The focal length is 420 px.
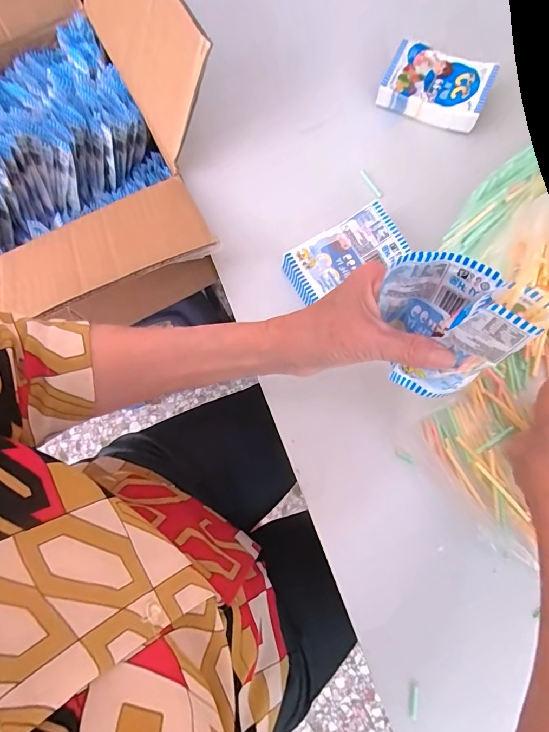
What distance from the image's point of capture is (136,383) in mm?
308

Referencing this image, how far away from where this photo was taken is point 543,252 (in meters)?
0.345

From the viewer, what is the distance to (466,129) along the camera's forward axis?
432 millimetres

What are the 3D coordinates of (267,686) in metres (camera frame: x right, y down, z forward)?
(-0.007, 0.291, 0.381)

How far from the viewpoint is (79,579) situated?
0.226 meters

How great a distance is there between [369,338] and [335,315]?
2.7 centimetres

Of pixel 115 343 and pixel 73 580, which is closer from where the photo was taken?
pixel 73 580

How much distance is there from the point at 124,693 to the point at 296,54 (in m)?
1.390

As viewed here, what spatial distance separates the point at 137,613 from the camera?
0.233 metres

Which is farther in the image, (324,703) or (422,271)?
(324,703)

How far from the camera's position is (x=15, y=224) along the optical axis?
54.0 cm

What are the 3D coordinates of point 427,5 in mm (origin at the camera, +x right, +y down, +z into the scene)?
(378, -888, 1034)

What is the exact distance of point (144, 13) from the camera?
1.328 ft

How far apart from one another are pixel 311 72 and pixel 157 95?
95.4 cm

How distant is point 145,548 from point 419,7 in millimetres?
1343

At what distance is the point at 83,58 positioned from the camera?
0.491 m

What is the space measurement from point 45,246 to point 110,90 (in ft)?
0.721

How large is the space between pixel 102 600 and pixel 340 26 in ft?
4.460

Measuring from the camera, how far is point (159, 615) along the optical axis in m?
0.244

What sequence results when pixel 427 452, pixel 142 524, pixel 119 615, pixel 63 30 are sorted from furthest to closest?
1. pixel 63 30
2. pixel 427 452
3. pixel 142 524
4. pixel 119 615

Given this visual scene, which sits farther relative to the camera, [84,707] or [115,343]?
[115,343]

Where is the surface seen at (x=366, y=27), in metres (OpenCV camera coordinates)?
(0.236, -0.872, 1.083)

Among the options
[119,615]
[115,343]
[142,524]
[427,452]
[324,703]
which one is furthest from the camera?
[324,703]
